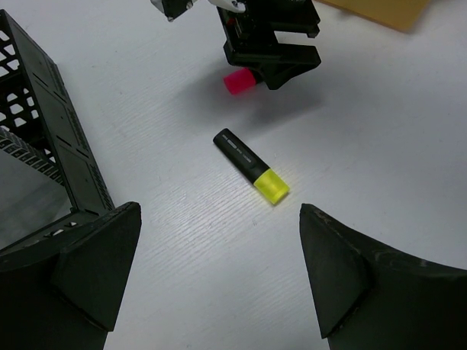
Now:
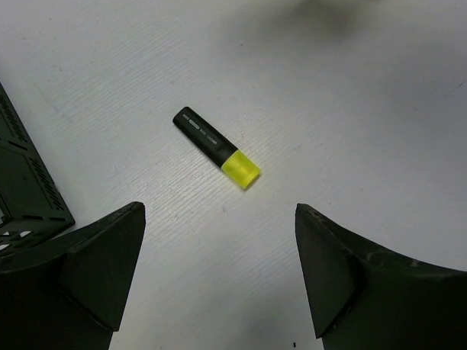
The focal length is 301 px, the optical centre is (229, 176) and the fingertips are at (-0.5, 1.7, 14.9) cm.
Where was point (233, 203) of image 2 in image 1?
[262, 216]
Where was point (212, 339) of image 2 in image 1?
[235, 343]
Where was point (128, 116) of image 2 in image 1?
[174, 134]
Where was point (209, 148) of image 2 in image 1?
[243, 166]
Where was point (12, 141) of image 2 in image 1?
[78, 149]
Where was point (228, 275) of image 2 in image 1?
[254, 283]
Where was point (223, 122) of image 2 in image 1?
[258, 144]
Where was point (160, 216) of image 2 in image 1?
[196, 224]
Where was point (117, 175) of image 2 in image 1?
[161, 185]
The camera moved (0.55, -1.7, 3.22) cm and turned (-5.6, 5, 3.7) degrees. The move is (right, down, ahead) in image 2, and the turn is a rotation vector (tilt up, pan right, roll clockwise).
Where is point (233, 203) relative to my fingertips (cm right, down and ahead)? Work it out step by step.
Same point in image 1: (262, 216)
Lens distortion: small
Corrected for the turn = (262, 216) rotated by (5.6, -5, -3.7) degrees = (237, 185)
Disparity in y = 185 − 203 = -18 px
Pixels from centre = 185 − 176 = 9 px
Depth = (focal length × move down − pixels from centre × move ahead) ÷ disparity = (301 × (-1.7) − 9 × 3.22) ÷ (-18) = (-511.7 − 28.98) ÷ (-18) = -540.68 ÷ (-18) = 30.0 cm
Right of the camera = (x − centre x) × depth ÷ focal length = (233 − 229) × 30.0 ÷ 301 = 0.4 cm
Down from the camera = (y − centre y) × depth ÷ focal length = (203 − 176) × 30.0 ÷ 301 = 2.7 cm
From the fingertips = (right, down, depth) − fingertips = (0.4, 2.7, 30.0) − (-0.5, 1.7, 14.9) = (0.9, 1.0, 15.1) cm
Between the fingers? no
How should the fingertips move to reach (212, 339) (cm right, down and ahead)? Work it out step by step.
Same point in image 1: (235, 343)
Lens distortion: small
Corrected for the turn = (235, 343) rotated by (5.6, -5, -3.7) degrees = (218, 307)
Disparity in y = 307 − 339 = -32 px
Pixels from centre = 307 − 176 = 131 px
Depth = (focal length × move down − pixels from centre × move ahead) ÷ disparity = (301 × (-1.7) − 131 × 3.22) ÷ (-32) = (-511.7 − 421.82) ÷ (-32) = -933.52 ÷ (-32) = 29.2 cm
Right of the camera ≈ -1.6 cm
Down from the camera ≈ 16.0 cm
From the fingertips = (right, down, depth) − fingertips = (-1.6, 16.0, 29.2) − (-0.5, 1.7, 14.9) = (-1.1, 14.3, 14.3) cm
Between the fingers? no
